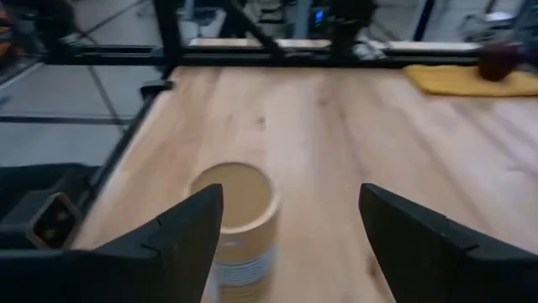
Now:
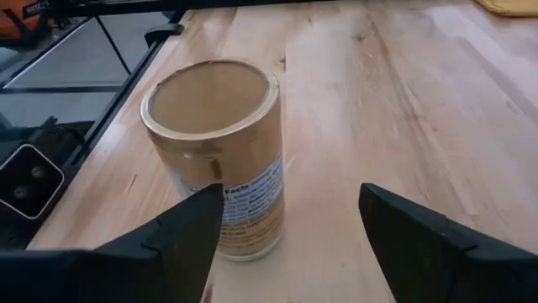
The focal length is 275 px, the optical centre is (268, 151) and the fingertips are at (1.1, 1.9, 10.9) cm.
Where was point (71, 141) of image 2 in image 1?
[82, 187]
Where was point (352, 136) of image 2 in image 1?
[317, 187]
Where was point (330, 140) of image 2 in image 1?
[300, 189]
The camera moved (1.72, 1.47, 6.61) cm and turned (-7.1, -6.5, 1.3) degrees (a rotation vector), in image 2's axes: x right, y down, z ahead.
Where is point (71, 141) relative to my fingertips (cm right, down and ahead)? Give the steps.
Match in image 1: (82, 187)
Lens distortion: small
Without the rotation = (82, 187) rotated by (7.1, 6.5, -1.3) degrees = (126, 155)
Shift in x = 126 - 71 = 55 px
Pixels from centre = 126 - 268 = -142 px
Depth = (focal length × move right - pixels from centre × move ahead) / shift = (275 × 1.72 - (-142) × 6.61) / 55 = (473 - (-938.62)) / 55 = 1411.62 / 55 = 25.7 cm
Right of the camera ≈ -18.6 cm
Down from the camera ≈ -0.9 cm
Offset = (right, down, depth) - fingertips = (-18.6, -0.9, 25.7) - (1.1, 1.9, 10.9) = (-19.7, -2.8, 14.8) cm
Between the fingers? no
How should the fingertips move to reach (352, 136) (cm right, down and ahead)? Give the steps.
Match in image 1: (317, 187)
Lens distortion: small
Without the rotation = (317, 187) rotated by (7.1, 6.5, -1.3) degrees = (350, 152)
Shift in y = 152 - 136 = 16 px
Pixels from centre = 152 - 151 = 1 px
Depth = (focal length × move down - pixels from centre × move ahead) / shift = (275 × 1.47 - 1 × 6.61) / 16 = (404.25 - 6.61) / 16 = 397.64 / 16 = 24.9 cm
Right of the camera = (x - centre x) × depth / focal length = (352 - 268) × 24.9 / 275 = 7.6 cm
Down from the camera = (y - centre y) × depth / focal length = (136 - 151) × 24.9 / 275 = -1.4 cm
Offset = (right, down, depth) - fingertips = (7.6, -1.4, 24.9) - (1.1, 1.9, 10.9) = (6.5, -3.3, 14.0) cm
Between the fingers? no
